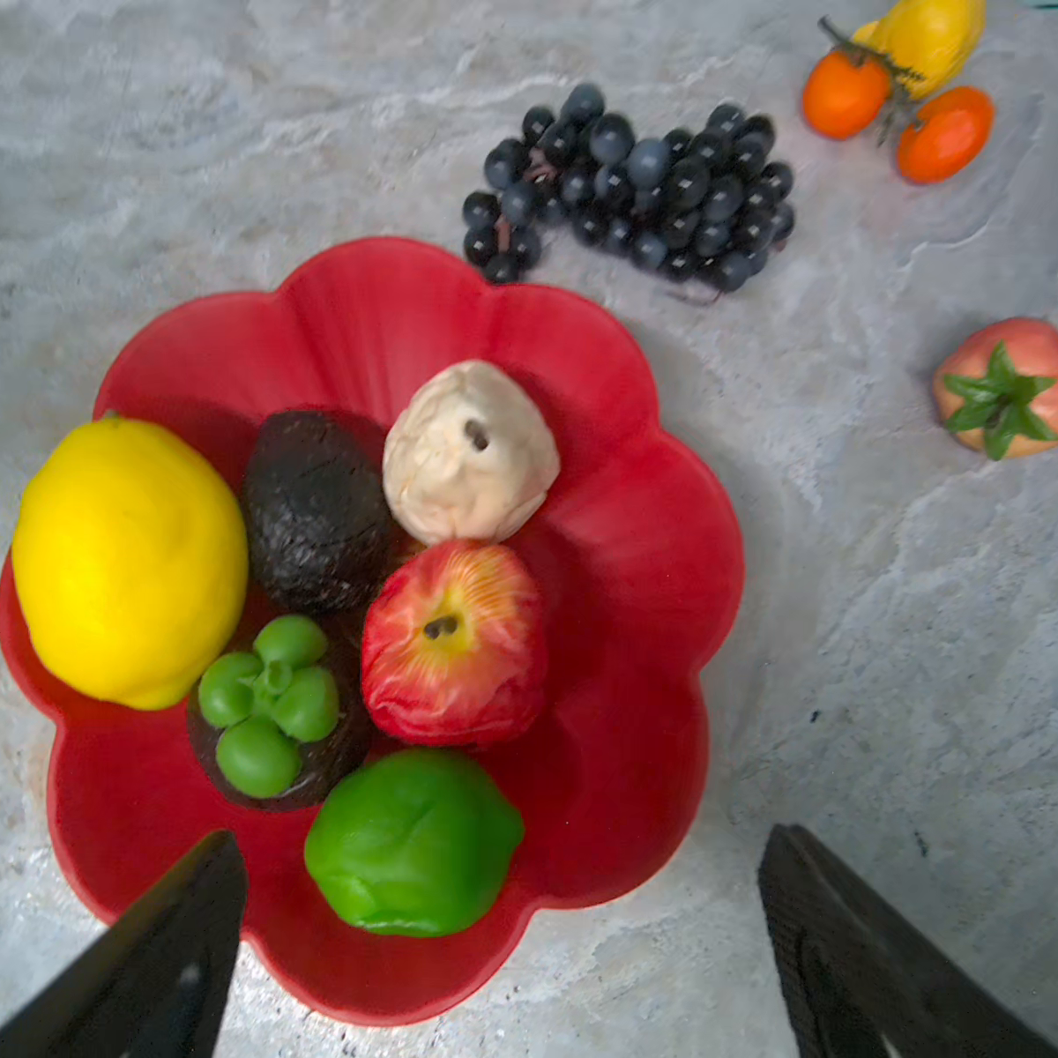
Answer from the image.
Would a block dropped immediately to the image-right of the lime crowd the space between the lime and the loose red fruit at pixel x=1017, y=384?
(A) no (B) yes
B
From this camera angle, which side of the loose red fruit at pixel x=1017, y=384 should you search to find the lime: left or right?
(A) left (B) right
A
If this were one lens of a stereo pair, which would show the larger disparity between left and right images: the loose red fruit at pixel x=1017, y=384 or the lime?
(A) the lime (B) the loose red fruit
A
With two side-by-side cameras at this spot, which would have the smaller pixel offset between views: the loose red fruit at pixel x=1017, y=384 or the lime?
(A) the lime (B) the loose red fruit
B
